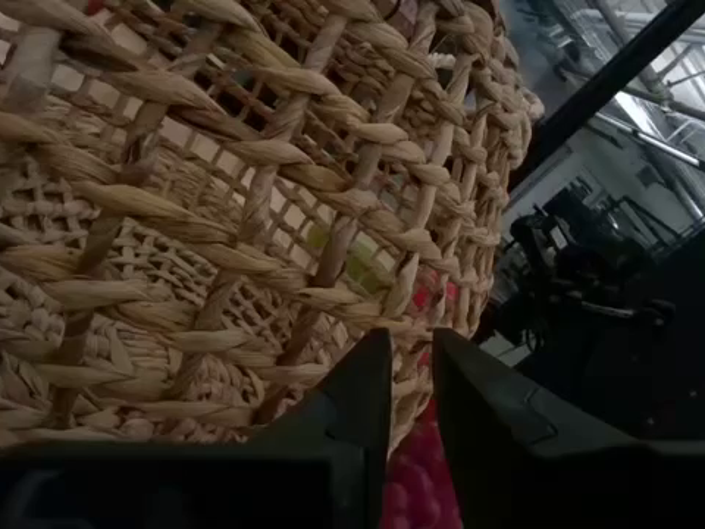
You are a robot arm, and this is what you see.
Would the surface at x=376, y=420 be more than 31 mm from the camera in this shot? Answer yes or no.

Yes

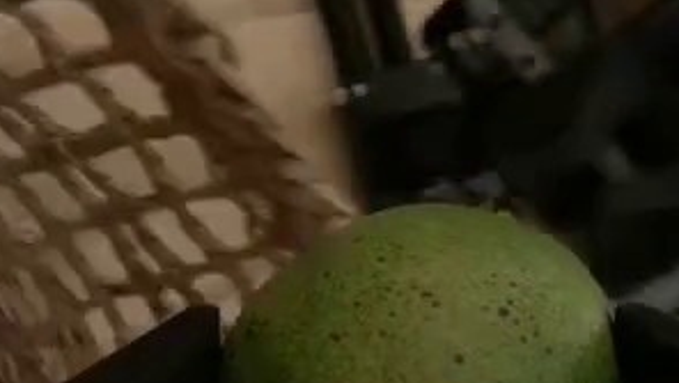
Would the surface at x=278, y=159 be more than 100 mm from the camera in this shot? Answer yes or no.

Yes

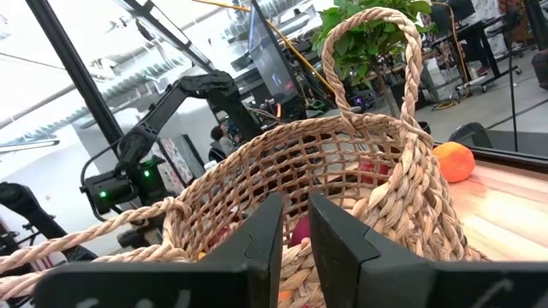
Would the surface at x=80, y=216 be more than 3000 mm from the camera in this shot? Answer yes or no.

Yes

